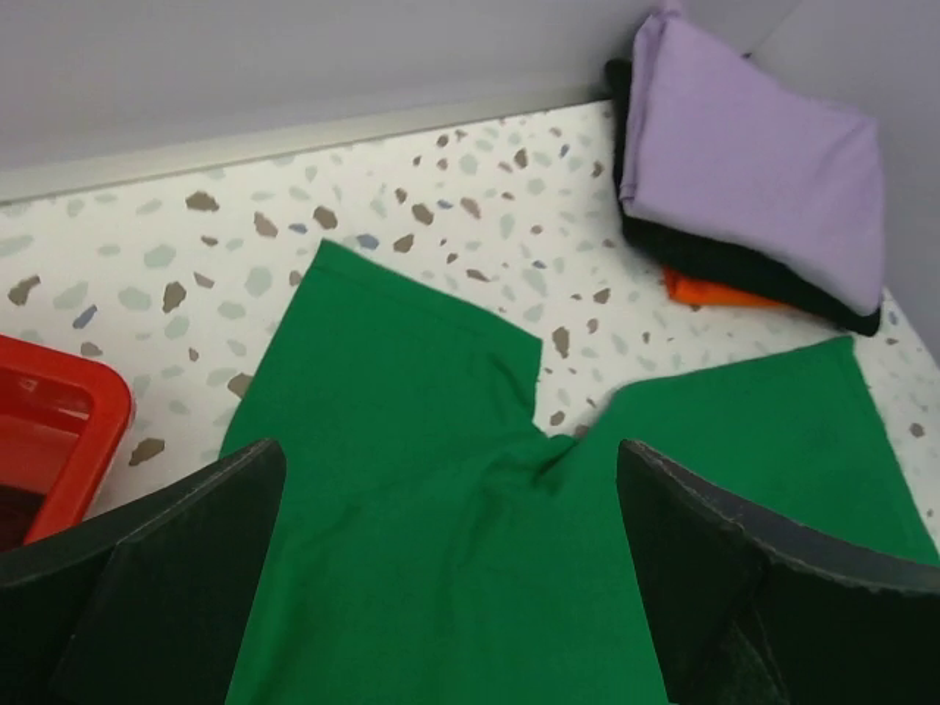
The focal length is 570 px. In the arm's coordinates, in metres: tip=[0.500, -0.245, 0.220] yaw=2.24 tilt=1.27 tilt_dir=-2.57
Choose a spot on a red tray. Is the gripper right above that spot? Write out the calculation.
Red tray: pixel (44, 425)
Where the gripper would land: (352, 535)
Error right in the image ~ -0.157 m
Error up in the image ~ 0.048 m
Image right, in the arm's axes = (cos(yaw), sin(yaw)) = (cos(2.24), sin(2.24)) = (-0.620, 0.784)
Image up, in the arm's axes = (-sin(yaw), cos(yaw)) = (-0.784, -0.620)
Move = error right * image right + error up * image up = -0.157 * (-0.620, 0.784) + 0.048 * (-0.784, -0.620) = (0.060, -0.153) m
Target = tip + move = (0.500, -0.245) + (0.060, -0.153) = (0.560, -0.398) m
Length of the move = sqrt(0.060**2 + (-0.153)**2) = 0.164 m
Lined up (within 0.02 m)? 0.164 >= 0.02, so no
